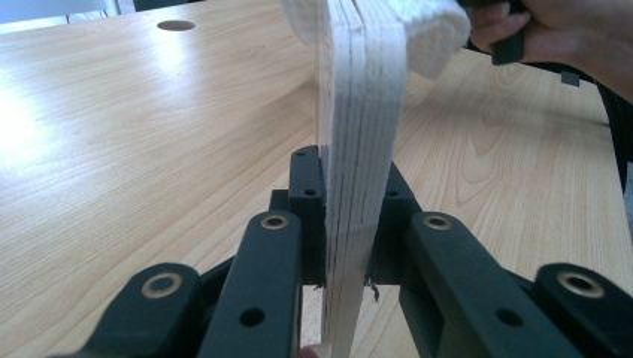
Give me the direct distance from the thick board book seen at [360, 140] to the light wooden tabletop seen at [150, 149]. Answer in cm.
Best guess: 20.7 cm.
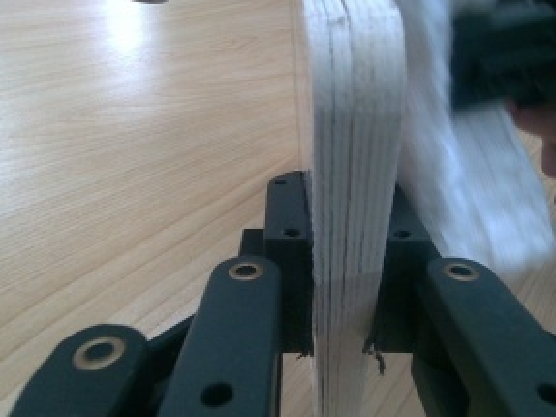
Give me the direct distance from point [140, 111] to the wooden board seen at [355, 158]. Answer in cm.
Best guess: 23.1 cm.
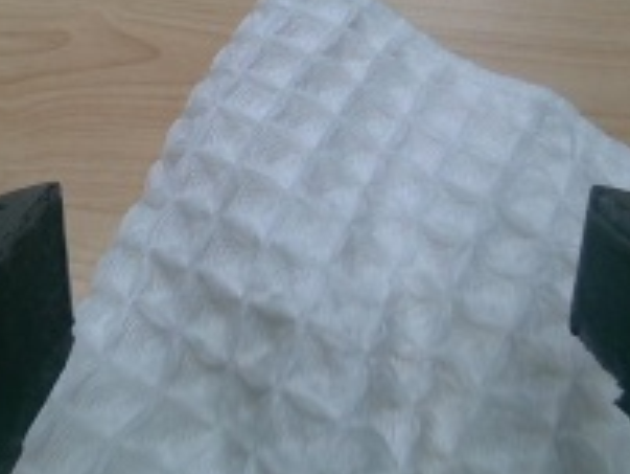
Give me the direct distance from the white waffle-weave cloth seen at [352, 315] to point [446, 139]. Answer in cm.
Best guess: 5.2 cm.
